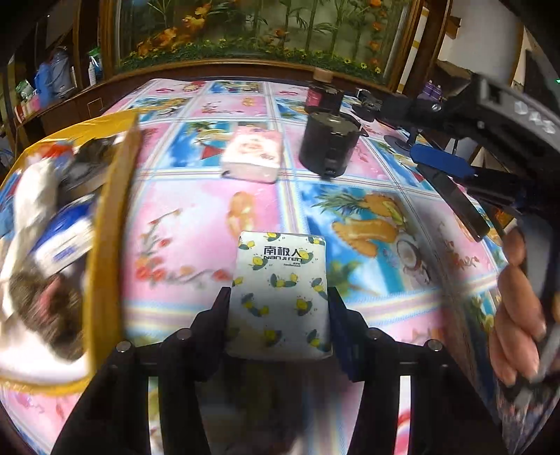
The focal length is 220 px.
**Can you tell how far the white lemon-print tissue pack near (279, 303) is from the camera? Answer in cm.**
10.6cm

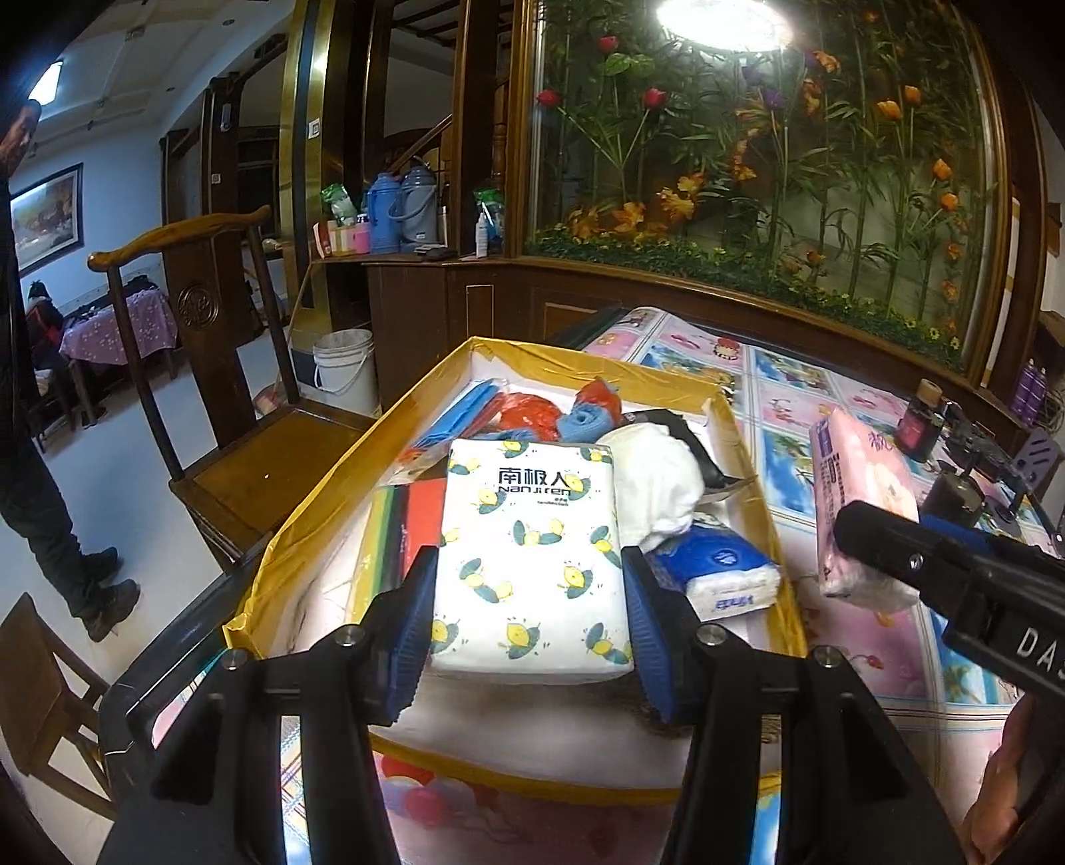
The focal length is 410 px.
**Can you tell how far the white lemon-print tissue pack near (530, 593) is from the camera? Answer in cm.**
10.2cm

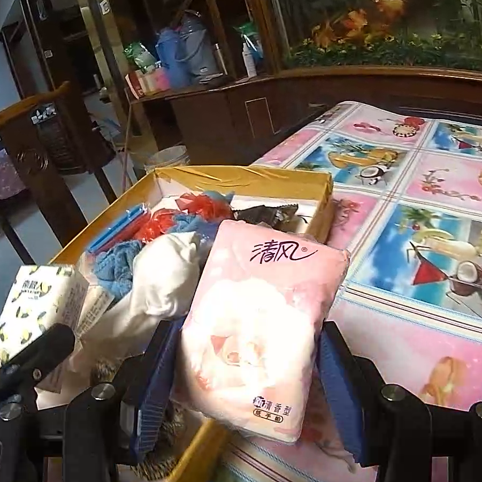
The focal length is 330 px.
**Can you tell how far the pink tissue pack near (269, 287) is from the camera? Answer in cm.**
11.8cm

